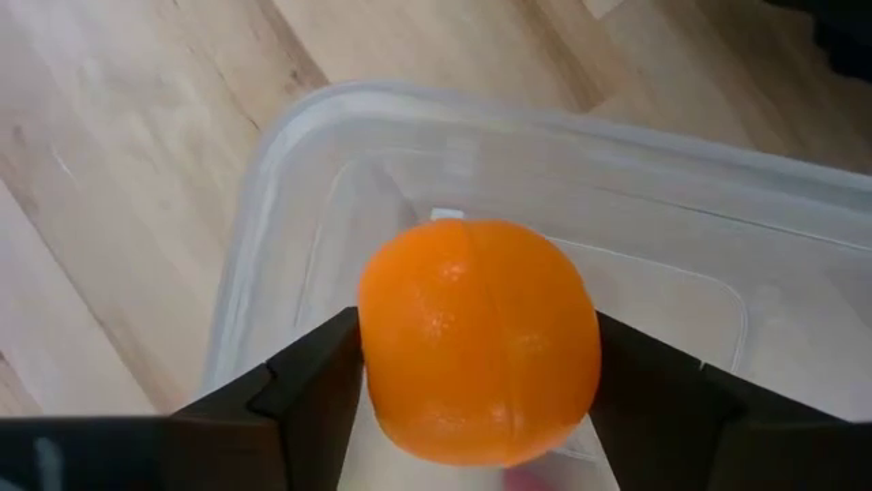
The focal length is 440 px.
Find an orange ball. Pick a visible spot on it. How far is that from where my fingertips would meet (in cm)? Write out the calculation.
Where the fingertips would meet: at (477, 323), depth ≈ 10.9 cm
Orange ball: at (480, 329), depth ≈ 7.8 cm
Forward = object depth − fingertip depth = 7.8 − 10.9 = -3.1 cm
Right of the fingertips ≈ -0.2 cm
Down from the fingertips ≈ -0.4 cm
Distance = √(forward² + right² + down²) = √((-3.1)² + (-0.2)² + (-0.4)²) = 3.1 cm
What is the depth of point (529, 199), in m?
0.167
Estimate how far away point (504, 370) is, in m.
0.078
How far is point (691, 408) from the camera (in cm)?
6.5
